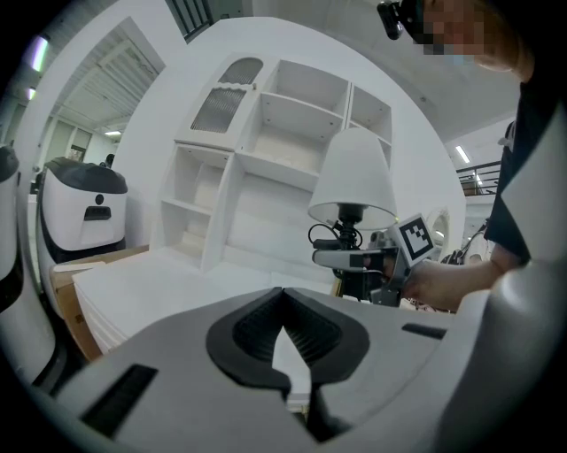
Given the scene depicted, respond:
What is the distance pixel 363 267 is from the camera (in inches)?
6.90

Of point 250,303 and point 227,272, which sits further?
point 227,272

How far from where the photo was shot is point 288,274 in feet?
2.42

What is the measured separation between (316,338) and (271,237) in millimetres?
688

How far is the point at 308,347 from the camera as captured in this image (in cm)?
7.3

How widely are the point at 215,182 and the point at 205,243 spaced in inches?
15.74

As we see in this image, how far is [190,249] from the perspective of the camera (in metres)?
0.63

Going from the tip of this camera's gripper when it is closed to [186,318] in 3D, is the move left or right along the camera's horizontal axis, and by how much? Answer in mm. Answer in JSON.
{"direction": "left", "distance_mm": 62}

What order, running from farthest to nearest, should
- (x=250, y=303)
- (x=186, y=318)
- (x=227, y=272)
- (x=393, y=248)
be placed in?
1. (x=227, y=272)
2. (x=393, y=248)
3. (x=250, y=303)
4. (x=186, y=318)

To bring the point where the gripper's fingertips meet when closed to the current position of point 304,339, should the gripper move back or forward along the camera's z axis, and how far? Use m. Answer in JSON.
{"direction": "back", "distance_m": 0.032}

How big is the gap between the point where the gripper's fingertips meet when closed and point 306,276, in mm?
691

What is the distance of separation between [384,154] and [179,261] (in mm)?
1137

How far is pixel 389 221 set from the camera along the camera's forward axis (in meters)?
0.21

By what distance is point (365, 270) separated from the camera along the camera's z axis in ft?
0.57

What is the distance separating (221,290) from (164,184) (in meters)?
0.50

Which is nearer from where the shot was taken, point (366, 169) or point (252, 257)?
point (366, 169)

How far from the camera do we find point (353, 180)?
178 mm

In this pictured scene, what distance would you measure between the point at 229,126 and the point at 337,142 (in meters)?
0.45

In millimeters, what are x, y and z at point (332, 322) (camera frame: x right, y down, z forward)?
(25, 50, 58)

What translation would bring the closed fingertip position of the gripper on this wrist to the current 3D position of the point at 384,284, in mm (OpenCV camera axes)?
(146, 37, 57)

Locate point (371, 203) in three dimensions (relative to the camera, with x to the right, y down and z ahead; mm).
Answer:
(118, -29, 161)

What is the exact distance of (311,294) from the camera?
3.69 inches

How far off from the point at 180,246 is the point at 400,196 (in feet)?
4.86

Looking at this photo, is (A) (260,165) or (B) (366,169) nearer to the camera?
(B) (366,169)

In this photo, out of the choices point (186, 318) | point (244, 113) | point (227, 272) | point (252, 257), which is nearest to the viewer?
point (186, 318)

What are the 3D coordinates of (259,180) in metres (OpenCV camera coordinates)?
(-0.143, -0.258, 0.725)

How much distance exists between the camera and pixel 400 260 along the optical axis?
0.15m
